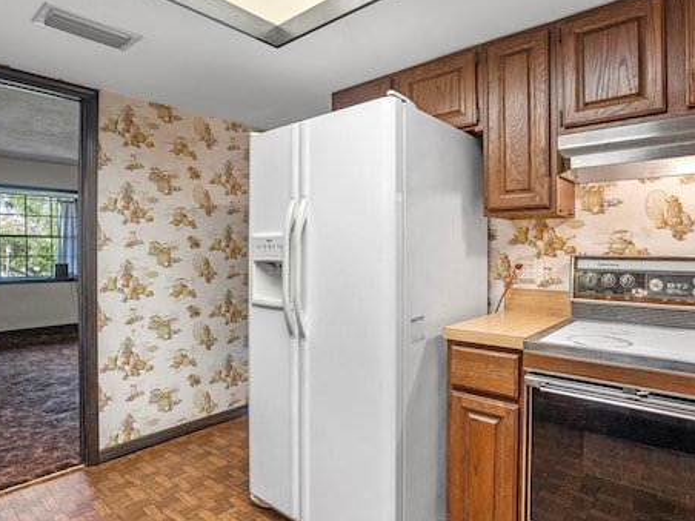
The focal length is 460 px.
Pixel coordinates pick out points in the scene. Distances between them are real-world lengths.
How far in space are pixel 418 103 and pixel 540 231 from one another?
33.2 inches

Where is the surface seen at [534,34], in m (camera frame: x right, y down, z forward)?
(0.76, -0.92, 1.84)

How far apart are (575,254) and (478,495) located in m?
1.09

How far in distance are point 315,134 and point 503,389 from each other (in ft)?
4.00

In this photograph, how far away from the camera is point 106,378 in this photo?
269 cm

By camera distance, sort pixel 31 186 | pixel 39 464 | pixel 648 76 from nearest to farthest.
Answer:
pixel 648 76, pixel 39 464, pixel 31 186

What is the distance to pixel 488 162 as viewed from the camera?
1975 mm

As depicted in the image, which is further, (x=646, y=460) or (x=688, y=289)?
(x=688, y=289)

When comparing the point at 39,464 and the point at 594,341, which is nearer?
the point at 594,341

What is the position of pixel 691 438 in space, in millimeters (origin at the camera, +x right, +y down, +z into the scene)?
(972, 504, 1283)

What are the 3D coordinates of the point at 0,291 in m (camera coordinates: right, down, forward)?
(-4.53, 0.40, 6.02)

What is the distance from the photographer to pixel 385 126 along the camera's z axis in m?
1.65

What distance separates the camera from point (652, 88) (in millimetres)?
1590

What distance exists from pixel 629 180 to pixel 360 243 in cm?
118

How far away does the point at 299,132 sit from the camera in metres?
1.93

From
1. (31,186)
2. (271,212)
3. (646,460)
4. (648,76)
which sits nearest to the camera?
(646,460)

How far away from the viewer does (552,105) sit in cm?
180

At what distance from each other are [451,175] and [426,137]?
24 cm

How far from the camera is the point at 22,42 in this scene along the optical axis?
2012mm

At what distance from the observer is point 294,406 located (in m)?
1.96

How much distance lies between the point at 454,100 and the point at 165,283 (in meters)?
2.08

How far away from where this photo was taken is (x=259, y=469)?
214 cm

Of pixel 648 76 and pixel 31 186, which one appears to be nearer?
pixel 648 76
